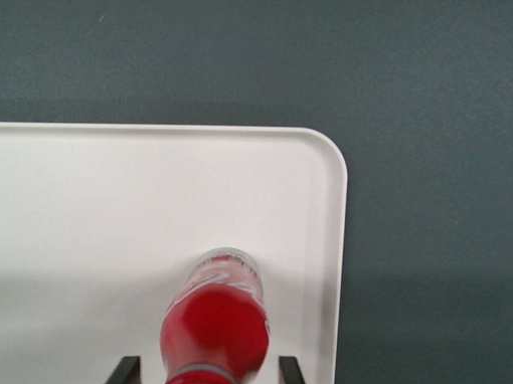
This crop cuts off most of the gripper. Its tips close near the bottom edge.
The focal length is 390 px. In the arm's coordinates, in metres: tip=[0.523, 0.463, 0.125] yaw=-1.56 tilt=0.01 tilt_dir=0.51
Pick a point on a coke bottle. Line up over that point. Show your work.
Coke bottle: pixel (215, 332)
Going straight down, the gripper lands at: (204, 374)
Offset right in the image: about 0.005 m
Offset up in the image: about 0.019 m
Image right, in the arm's axes = (cos(yaw), sin(yaw)) = (cos(-1.56), sin(-1.56)) = (0.011, -1.000)
Image up, in the arm's axes = (-sin(yaw), cos(yaw)) = (1.000, 0.011)
Move = offset right * image right + offset up * image up = 0.005 * (0.011, -1.000) + 0.019 * (1.000, 0.011) = (0.019, -0.005) m
Target = tip + move = (0.523, 0.463) + (0.019, -0.005) = (0.542, 0.458) m
Length of the move = sqrt(0.019^2 + (-0.005)^2) = 0.01965 m
Lined up already (within 0.02 m)? 0.01965 < 0.02, so yes
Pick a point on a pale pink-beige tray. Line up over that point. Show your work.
Pale pink-beige tray: pixel (23, 252)
Going straight down, the gripper lands at: (204, 374)
Offset right in the image: about -0.147 m
Offset up in the image: about 0.031 m
Image right, in the arm's axes = (cos(yaw), sin(yaw)) = (cos(-1.56), sin(-1.56)) = (0.011, -1.000)
Image up, in the arm's axes = (-sin(yaw), cos(yaw)) = (1.000, 0.011)
Move = offset right * image right + offset up * image up = -0.147 * (0.011, -1.000) + 0.031 * (1.000, 0.011) = (0.029, 0.147) m
Target = tip + move = (0.523, 0.463) + (0.029, 0.147) = (0.552, 0.610) m
Length of the move = sqrt(0.029^2 + 0.147^2) = 0.150 m
Lined up already (within 0.02 m)? 0.150 >= 0.02, so no
